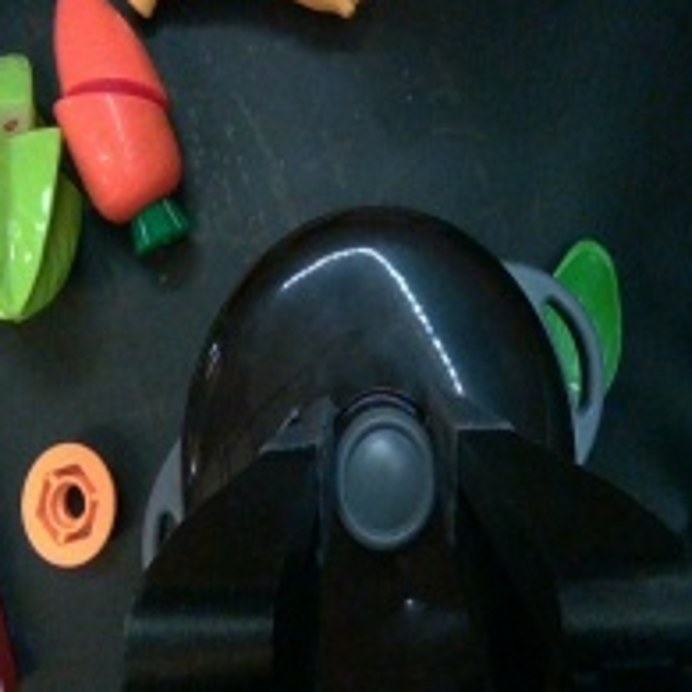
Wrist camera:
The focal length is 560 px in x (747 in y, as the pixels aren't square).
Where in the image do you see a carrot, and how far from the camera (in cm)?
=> <115, 101>, 19.5 centimetres
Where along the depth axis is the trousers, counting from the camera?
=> I don't see the trousers anywhere in the frame.
